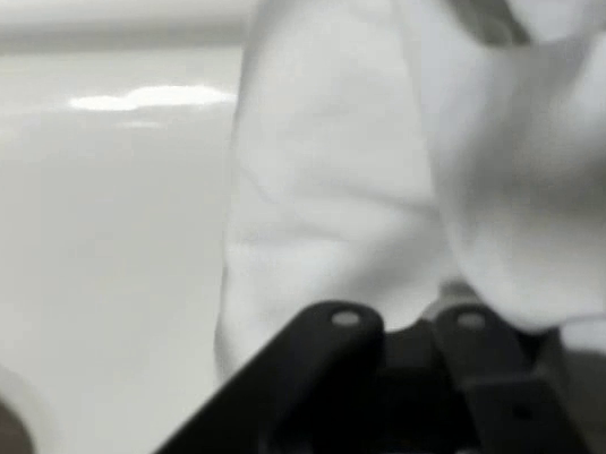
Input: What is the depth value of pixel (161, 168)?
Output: Approximately 209 millimeters.
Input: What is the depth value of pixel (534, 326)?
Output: Approximately 129 millimeters.
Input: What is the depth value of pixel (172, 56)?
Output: Approximately 200 millimeters.
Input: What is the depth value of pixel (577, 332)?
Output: Approximately 126 millimeters.
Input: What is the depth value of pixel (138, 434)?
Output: Approximately 246 millimeters.
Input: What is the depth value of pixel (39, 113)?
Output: Approximately 210 millimeters.
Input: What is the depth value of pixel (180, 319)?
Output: Approximately 227 millimeters.
